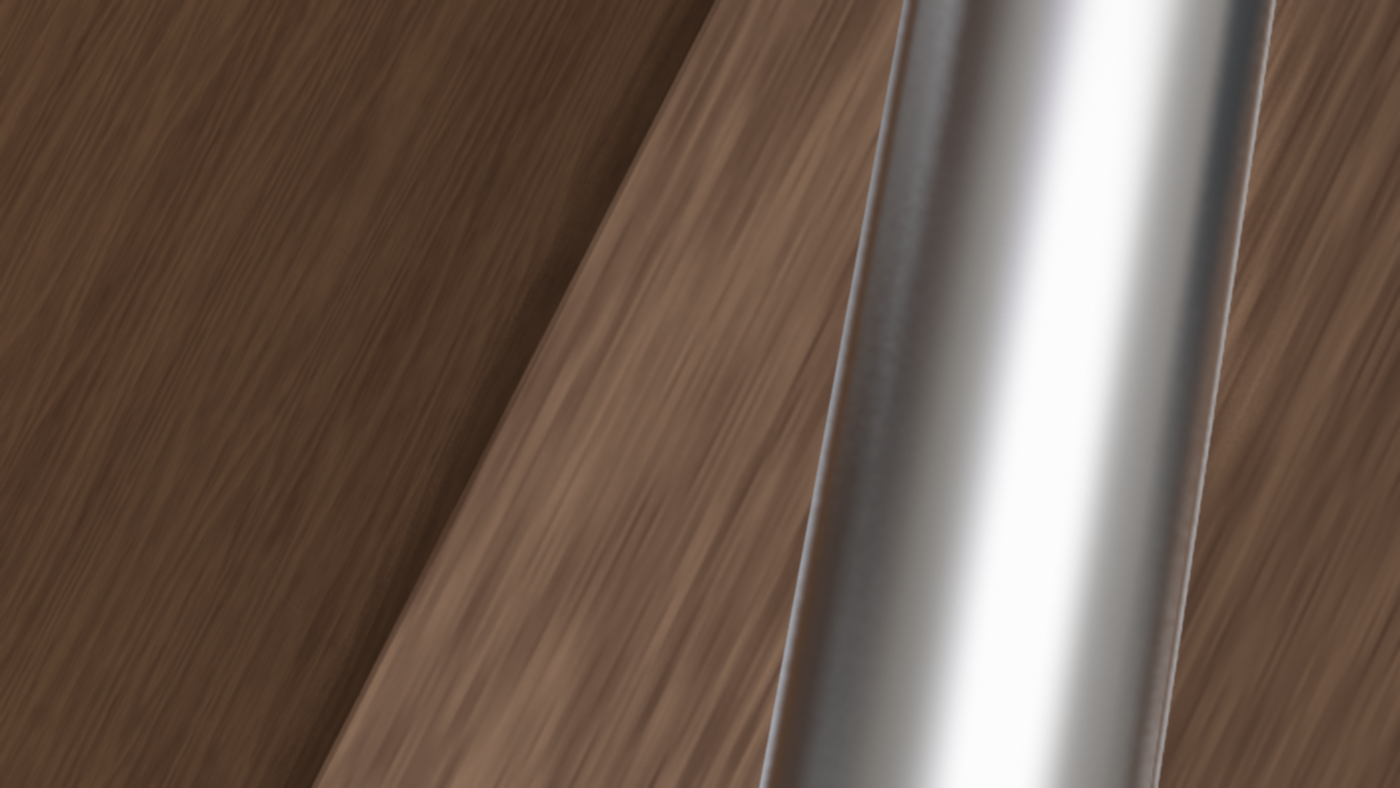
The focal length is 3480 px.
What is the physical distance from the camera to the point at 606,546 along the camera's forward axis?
1.076 metres

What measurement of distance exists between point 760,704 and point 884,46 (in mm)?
211

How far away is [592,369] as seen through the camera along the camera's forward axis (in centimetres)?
108.4

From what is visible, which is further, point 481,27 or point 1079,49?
point 481,27

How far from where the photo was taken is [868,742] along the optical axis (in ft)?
1.898

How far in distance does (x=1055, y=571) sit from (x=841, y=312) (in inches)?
20.02

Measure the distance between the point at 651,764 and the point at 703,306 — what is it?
5.64 inches

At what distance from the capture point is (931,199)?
0.610 m

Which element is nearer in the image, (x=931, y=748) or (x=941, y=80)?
(x=931, y=748)

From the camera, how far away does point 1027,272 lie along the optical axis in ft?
1.959

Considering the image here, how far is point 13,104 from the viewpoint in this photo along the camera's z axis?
1846 mm

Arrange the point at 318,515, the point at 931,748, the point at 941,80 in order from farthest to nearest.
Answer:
1. the point at 318,515
2. the point at 941,80
3. the point at 931,748

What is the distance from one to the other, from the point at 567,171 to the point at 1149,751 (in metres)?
1.276

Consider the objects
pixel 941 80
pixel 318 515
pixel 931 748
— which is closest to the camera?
pixel 931 748

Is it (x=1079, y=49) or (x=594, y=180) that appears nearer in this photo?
(x=1079, y=49)

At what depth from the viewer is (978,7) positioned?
61.8 centimetres

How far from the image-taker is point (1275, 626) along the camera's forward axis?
107.6 cm

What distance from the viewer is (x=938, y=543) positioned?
0.585 metres

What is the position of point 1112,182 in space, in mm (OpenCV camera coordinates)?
(71, -37, 602)

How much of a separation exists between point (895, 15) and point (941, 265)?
508 mm

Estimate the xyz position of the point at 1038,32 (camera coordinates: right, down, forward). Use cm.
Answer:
(5.9, -6.3, 61.1)

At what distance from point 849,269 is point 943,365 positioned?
0.494 metres

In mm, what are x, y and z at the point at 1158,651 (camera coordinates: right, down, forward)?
(78, 44, 595)
